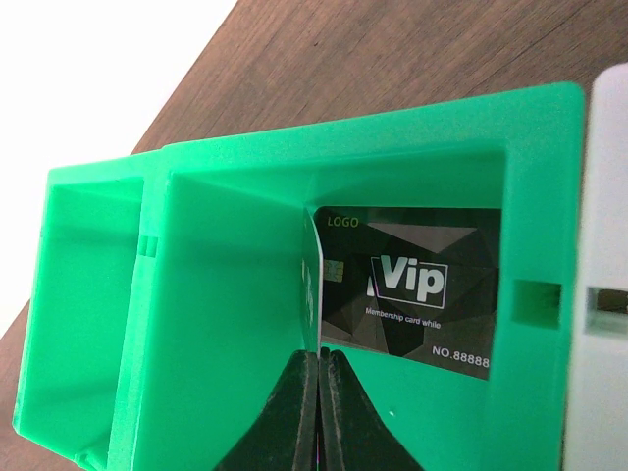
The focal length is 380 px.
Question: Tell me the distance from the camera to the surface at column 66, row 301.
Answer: 21.2 centimeters.

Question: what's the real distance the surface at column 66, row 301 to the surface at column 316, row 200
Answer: 15.9 centimeters.

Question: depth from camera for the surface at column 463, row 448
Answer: 13.0 centimeters.

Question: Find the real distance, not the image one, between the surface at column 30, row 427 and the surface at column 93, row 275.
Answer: 8.4 centimeters.

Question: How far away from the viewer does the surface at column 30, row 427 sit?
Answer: 20.2 centimeters.

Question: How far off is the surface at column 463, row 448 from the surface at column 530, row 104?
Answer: 11.8 centimeters.

